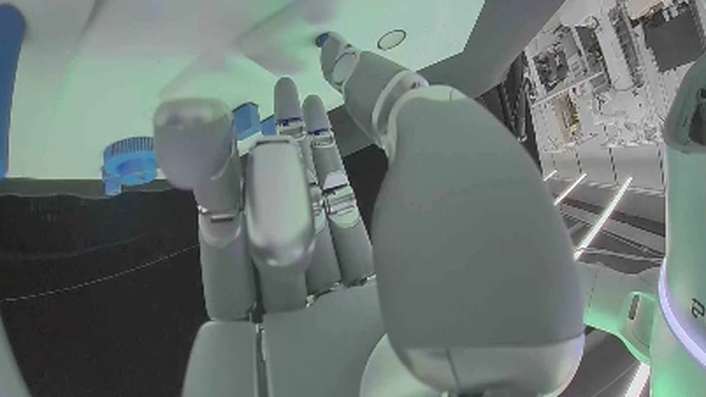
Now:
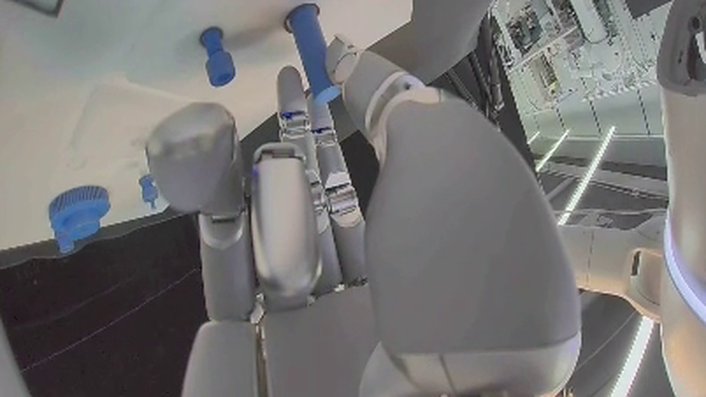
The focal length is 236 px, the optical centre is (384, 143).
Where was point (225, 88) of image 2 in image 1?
[309, 81]
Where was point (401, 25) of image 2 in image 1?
[451, 55]
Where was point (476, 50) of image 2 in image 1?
[506, 82]
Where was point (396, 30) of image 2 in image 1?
[444, 59]
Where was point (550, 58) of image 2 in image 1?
[574, 99]
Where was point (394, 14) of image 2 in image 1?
[451, 46]
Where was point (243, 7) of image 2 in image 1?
[353, 22]
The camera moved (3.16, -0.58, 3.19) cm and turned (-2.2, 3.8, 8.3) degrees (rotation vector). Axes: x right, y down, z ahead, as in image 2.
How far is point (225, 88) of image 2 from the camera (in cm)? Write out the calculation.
Same point in image 1: (309, 81)
Lens distortion: too large to triangulate
Depth ≈ 13.3 cm
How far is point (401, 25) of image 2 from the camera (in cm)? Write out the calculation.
Same point in image 1: (451, 55)
Lens distortion: too large to triangulate
Depth ≈ 22.1 cm
